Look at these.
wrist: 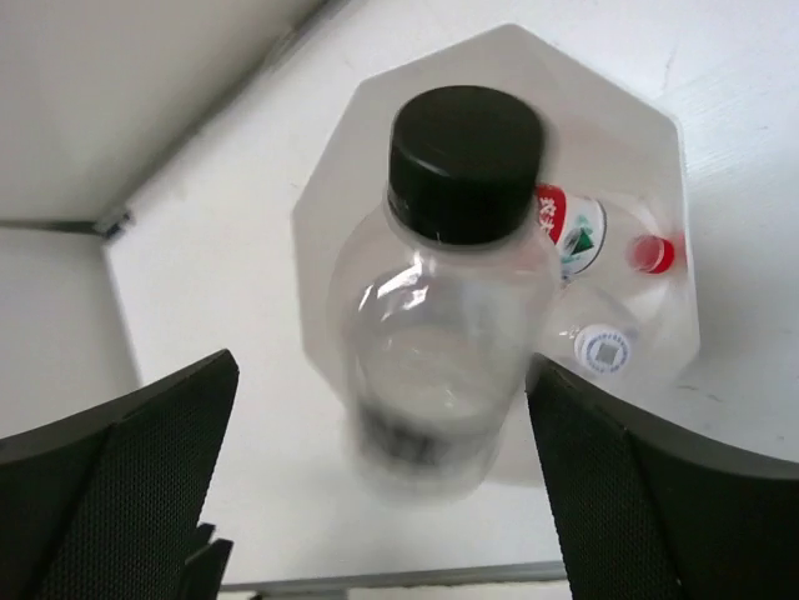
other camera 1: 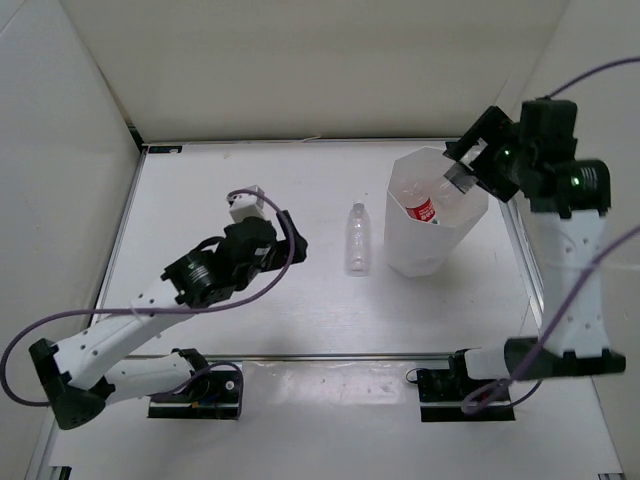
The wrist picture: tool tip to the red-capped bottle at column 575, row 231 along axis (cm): 18.3
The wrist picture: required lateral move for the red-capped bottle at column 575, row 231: right
